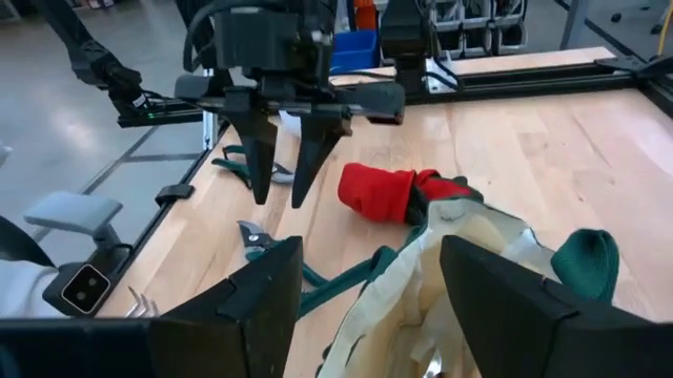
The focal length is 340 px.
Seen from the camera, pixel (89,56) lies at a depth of 63.2 centimetres.
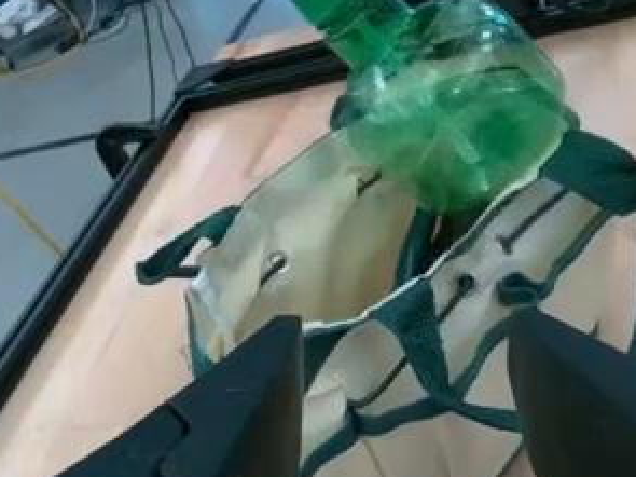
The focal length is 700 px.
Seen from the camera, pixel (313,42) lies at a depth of 81.3 centimetres.
